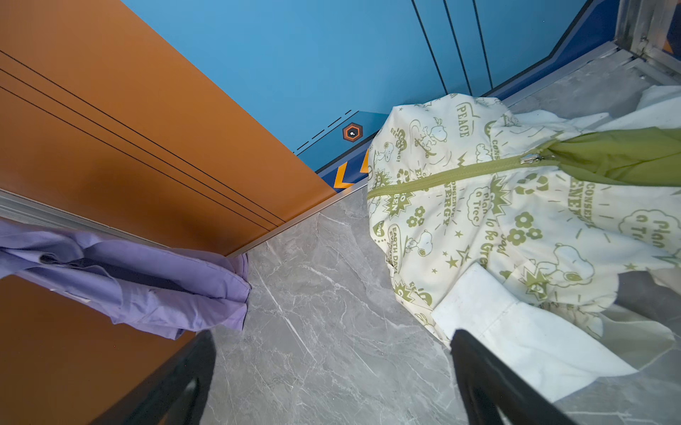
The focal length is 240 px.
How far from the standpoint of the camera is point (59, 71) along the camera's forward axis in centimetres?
38.6

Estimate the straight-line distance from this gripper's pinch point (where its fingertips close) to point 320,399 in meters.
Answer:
0.417

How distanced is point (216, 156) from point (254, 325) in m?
0.397

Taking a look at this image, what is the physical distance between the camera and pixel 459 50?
0.401 metres

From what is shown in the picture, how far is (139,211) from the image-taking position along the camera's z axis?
660 mm

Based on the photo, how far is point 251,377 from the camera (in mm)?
534

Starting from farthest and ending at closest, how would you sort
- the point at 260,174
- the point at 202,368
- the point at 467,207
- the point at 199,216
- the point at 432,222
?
the point at 199,216 > the point at 260,174 > the point at 432,222 > the point at 467,207 > the point at 202,368

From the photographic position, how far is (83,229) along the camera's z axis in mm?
663

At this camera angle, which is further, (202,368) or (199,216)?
(199,216)

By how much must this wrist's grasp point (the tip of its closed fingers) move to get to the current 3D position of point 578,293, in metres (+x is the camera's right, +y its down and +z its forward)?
(0.240, 0.029, 0.137)

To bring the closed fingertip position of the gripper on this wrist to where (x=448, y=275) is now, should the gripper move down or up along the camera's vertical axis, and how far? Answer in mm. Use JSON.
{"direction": "down", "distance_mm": 37}

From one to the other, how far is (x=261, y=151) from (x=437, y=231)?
1.295 ft

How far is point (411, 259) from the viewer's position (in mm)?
363

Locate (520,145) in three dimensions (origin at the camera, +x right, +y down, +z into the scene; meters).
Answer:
(0.233, -0.071, 0.294)

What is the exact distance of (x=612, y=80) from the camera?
354 millimetres

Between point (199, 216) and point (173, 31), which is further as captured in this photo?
point (199, 216)

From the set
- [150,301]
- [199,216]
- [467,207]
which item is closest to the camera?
[467,207]

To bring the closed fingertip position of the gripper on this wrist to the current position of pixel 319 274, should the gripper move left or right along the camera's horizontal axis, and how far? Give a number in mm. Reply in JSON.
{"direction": "left", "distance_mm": 30}

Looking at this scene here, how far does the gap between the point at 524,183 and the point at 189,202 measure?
0.714 metres

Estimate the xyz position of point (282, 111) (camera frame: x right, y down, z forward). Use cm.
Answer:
(-9.8, -17.4, 46.6)

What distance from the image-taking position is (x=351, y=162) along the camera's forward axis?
577mm

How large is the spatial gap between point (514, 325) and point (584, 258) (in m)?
0.085

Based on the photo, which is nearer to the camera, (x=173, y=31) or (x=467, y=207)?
(x=467, y=207)

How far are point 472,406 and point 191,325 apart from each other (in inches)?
23.66

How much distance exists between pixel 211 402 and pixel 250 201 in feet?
1.541

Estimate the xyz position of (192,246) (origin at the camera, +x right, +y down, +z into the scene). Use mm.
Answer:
(-484, 131, 823)

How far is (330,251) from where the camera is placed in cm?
55.1
